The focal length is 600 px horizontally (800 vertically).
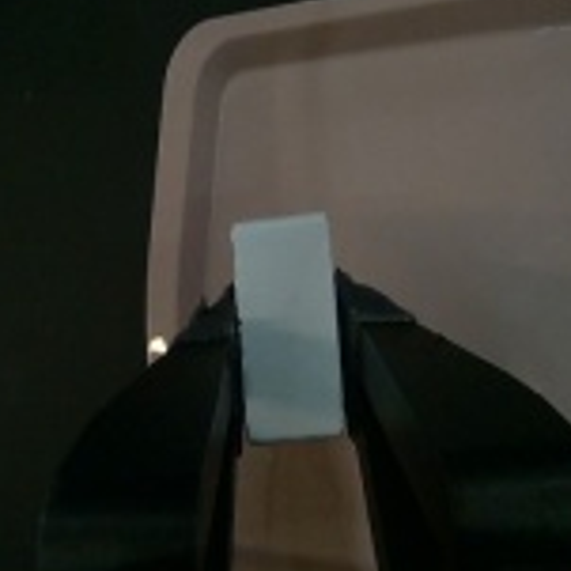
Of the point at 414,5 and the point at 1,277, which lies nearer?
the point at 414,5

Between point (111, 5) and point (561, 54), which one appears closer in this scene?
point (561, 54)

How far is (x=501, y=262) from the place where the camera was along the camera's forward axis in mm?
180

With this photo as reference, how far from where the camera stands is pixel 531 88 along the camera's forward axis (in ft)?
0.590

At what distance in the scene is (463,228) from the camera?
18.4cm

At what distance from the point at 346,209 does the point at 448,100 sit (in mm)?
41

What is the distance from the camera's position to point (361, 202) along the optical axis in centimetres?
19.5

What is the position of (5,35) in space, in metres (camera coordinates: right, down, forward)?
(-0.130, -0.087, 0.265)

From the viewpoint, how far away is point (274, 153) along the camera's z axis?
0.208 m

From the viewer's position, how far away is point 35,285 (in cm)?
25.2

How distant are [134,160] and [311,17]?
89 millimetres

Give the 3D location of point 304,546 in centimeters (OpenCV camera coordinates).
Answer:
(0.6, 6.4, 19.9)

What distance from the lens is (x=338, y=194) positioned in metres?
0.198

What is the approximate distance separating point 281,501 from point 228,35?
0.398 feet

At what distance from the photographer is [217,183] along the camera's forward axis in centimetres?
21.5

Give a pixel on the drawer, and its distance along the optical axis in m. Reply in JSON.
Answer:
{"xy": [531, 138], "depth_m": 0.179}

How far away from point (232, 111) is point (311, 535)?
0.114 metres
